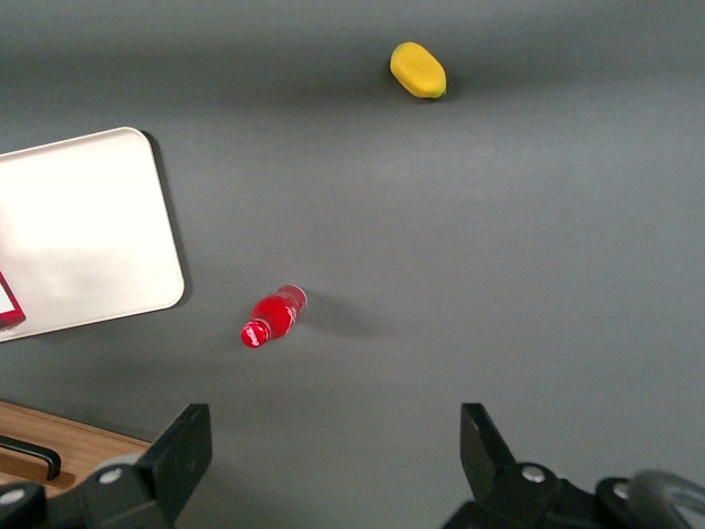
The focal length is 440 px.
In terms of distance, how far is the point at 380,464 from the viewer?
25.80 inches

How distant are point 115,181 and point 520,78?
0.57 metres

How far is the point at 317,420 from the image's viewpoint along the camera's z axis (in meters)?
0.65

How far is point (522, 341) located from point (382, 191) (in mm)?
289

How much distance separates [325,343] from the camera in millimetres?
632

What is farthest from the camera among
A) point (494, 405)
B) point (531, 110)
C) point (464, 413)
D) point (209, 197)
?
point (494, 405)

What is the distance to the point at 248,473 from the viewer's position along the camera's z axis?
67.1 cm

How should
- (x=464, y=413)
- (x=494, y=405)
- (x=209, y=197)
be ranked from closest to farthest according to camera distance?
(x=464, y=413)
(x=209, y=197)
(x=494, y=405)

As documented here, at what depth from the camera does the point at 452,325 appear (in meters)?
0.62

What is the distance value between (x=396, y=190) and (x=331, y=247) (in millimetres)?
120

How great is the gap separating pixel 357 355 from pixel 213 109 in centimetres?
39.7

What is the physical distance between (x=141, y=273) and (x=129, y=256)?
0.03 meters

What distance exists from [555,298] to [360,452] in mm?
360

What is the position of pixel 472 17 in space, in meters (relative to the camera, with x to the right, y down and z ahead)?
(0.144, -0.312, 0.561)

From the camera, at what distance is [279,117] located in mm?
593

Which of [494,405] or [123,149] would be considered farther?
[494,405]

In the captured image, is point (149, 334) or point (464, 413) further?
point (149, 334)

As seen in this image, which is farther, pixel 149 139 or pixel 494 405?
pixel 494 405

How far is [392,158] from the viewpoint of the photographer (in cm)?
59.3

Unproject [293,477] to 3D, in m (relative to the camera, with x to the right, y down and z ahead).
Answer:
(-0.100, 0.329, 0.667)

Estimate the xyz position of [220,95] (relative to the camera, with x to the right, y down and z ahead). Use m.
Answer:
(-0.187, -0.225, 0.594)

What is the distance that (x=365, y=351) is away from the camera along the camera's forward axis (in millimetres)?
630

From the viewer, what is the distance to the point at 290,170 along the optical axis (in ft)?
1.98
